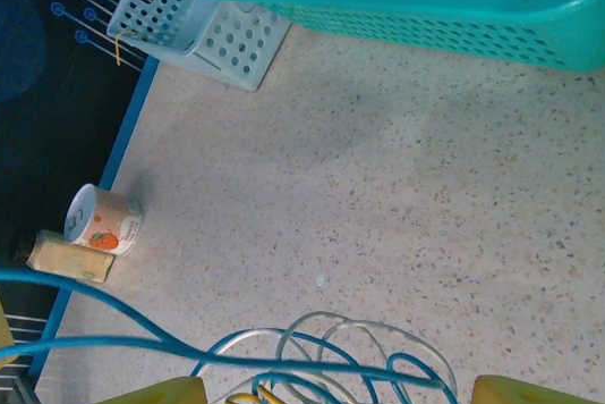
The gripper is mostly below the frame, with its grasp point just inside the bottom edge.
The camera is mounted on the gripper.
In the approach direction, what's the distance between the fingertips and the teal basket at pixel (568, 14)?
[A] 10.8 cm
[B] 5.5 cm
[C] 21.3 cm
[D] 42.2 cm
[A]
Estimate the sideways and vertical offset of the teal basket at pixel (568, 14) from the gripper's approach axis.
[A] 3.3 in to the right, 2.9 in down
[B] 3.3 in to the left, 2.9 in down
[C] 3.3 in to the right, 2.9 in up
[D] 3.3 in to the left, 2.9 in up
[C]
